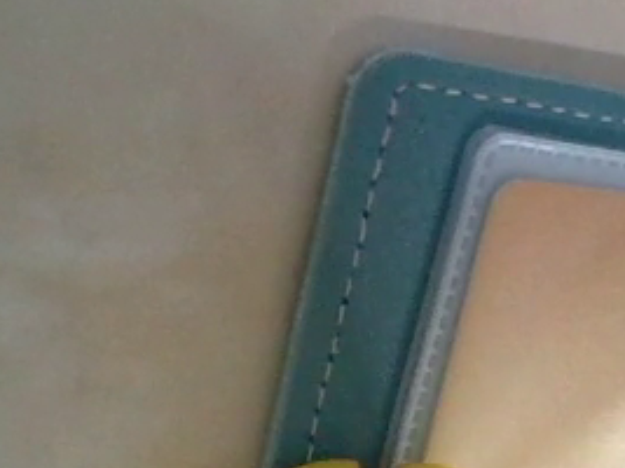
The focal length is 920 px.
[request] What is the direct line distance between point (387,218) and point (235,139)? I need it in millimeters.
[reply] roughly 17 millimeters
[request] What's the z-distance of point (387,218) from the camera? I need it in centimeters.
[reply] roughly 8.9 centimeters
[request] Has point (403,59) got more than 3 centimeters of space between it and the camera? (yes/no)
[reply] yes
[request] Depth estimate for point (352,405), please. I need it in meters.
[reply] roughly 0.095 meters
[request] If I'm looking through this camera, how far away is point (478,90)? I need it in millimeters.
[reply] roughly 88 millimeters
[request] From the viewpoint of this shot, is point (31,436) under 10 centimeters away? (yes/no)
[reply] yes
